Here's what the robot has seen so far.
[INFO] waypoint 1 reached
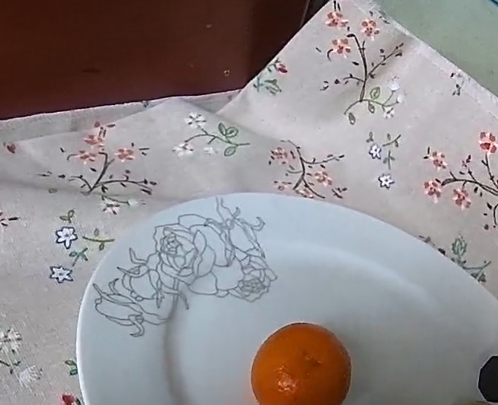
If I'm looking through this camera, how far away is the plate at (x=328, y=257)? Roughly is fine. ~27 centimeters
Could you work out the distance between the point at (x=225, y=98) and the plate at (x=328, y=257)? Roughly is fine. ~14 centimeters
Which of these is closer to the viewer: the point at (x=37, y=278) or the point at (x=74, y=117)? the point at (x=37, y=278)
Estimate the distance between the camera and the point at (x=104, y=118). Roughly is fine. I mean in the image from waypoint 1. ~31 centimeters
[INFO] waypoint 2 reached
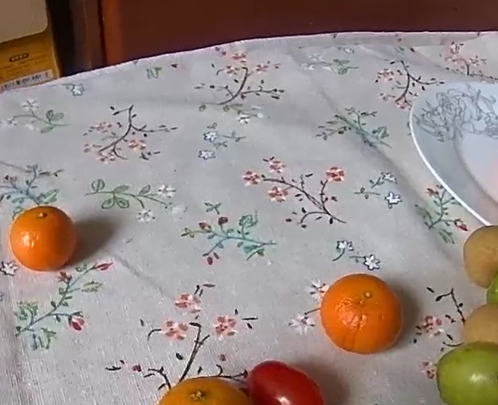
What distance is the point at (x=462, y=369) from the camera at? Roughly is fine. ~20 centimeters
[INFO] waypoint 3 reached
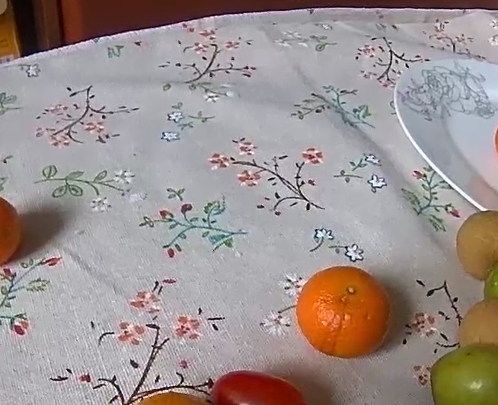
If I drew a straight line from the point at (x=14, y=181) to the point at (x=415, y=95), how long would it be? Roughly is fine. ~23 centimeters
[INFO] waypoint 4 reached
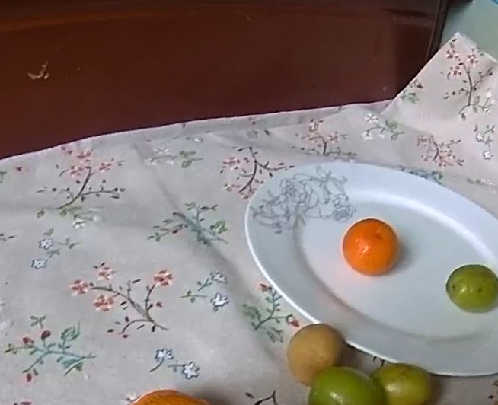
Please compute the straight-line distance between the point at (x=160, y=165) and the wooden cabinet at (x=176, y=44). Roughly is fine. ~9 centimeters
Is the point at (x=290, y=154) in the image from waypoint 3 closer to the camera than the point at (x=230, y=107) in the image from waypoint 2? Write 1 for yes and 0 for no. 1
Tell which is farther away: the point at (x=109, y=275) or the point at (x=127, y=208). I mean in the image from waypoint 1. the point at (x=127, y=208)
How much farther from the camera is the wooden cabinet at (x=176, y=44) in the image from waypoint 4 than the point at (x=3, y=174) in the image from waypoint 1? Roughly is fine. 15 centimeters
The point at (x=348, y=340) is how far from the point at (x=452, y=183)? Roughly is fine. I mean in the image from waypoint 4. ~23 centimeters
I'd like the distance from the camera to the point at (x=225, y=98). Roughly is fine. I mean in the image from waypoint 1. ~35 centimeters
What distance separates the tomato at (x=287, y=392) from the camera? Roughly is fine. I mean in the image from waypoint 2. ~19 centimeters
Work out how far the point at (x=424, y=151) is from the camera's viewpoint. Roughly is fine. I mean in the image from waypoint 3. ~27 centimeters
